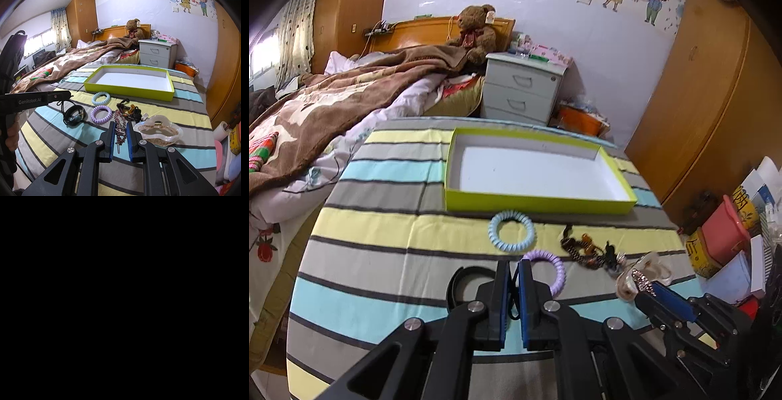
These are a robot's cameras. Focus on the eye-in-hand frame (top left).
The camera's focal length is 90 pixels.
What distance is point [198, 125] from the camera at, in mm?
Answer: 163 mm.
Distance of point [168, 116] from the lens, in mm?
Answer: 198 mm.
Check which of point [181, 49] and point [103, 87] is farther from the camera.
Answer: Point [181, 49].
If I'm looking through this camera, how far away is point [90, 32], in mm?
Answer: 1732 mm.
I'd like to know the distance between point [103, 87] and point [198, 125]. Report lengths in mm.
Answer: 281 mm.
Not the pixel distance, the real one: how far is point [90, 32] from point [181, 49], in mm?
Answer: 2005 mm.
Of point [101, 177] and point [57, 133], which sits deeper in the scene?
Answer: Point [57, 133].
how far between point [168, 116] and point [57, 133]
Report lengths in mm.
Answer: 276 mm.
